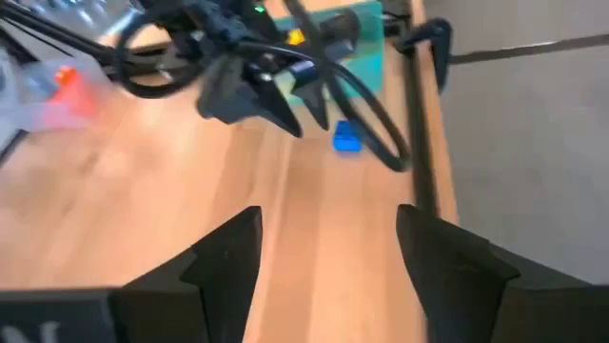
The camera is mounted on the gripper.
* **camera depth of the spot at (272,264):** 32.3 cm
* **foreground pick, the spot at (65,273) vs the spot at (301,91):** The spot at (301,91)
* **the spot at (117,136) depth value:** 51.8 cm
